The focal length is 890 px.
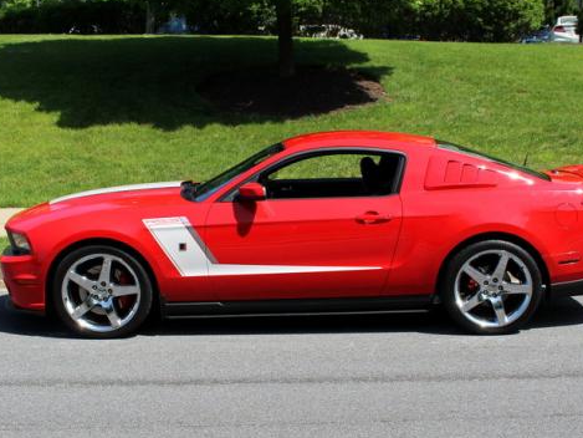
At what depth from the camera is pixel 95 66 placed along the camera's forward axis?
19488 mm

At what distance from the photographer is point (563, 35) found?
3959 centimetres

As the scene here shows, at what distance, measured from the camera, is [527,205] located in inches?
255

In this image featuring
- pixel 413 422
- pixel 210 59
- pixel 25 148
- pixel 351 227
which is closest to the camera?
pixel 413 422

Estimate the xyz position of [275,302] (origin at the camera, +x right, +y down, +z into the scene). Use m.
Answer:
(-0.12, 0.62, 6.53)

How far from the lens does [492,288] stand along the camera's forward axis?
255 inches

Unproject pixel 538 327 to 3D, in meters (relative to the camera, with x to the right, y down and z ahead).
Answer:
(1.92, 0.84, 6.89)

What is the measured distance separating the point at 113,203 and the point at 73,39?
18.1m

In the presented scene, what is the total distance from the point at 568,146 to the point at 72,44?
43.4ft

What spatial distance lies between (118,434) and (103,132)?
11.2 m

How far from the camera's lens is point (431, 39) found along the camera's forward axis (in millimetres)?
26670

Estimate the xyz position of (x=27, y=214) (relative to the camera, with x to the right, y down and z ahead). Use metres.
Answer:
(-2.04, -0.03, 6.89)

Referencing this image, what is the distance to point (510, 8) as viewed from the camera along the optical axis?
24646 millimetres

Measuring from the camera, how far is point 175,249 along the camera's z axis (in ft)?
21.1

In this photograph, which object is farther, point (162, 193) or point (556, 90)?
point (556, 90)

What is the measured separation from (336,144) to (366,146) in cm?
23

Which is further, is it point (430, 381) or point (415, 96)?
point (415, 96)

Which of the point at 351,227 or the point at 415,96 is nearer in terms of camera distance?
the point at 351,227

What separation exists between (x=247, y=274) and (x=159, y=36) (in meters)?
18.0

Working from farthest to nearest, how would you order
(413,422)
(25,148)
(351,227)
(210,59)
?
(210,59), (25,148), (351,227), (413,422)

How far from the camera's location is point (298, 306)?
653cm

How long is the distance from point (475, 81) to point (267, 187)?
11536 millimetres

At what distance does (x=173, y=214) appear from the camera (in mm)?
6491
